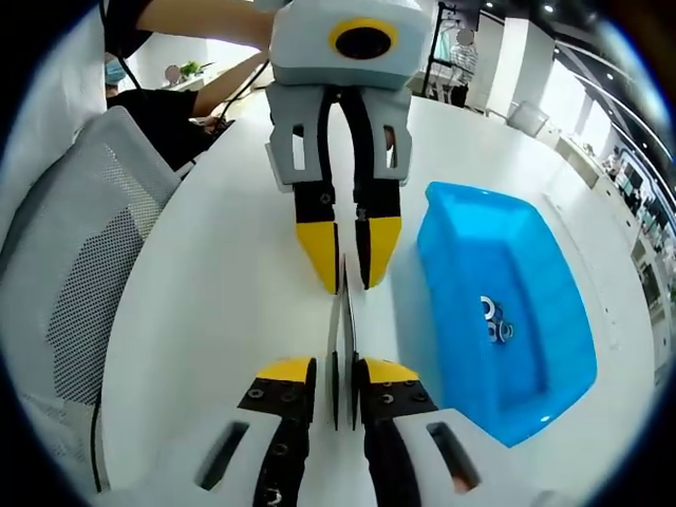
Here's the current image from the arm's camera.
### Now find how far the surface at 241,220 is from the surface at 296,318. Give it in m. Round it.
0.11 metres

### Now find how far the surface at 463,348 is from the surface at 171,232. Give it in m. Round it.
0.25 metres

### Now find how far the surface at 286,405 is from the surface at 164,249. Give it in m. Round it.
0.19 metres

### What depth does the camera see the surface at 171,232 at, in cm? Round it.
18 centimetres

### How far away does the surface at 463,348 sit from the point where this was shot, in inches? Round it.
4 inches

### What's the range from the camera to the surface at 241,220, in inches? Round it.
7 inches

